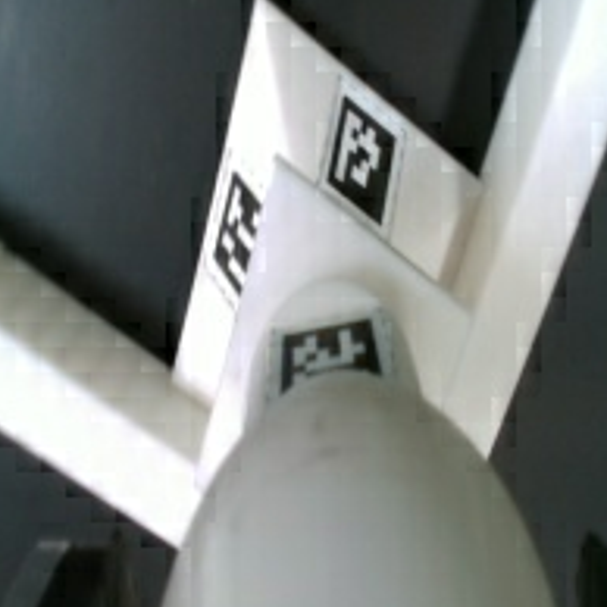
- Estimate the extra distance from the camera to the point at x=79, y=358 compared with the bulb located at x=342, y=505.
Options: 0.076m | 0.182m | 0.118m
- 0.118m
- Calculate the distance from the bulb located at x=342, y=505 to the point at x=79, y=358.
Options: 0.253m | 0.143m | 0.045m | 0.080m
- 0.143m
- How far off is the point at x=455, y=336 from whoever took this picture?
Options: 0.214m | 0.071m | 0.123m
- 0.123m
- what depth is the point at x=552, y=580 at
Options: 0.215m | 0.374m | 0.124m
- 0.215m
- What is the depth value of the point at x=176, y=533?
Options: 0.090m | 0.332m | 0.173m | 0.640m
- 0.173m
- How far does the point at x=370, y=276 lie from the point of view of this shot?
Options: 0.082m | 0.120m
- 0.120m
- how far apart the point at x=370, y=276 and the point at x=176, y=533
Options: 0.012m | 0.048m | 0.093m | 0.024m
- 0.093m
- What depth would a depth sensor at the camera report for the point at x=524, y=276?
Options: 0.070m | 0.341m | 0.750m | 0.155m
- 0.155m
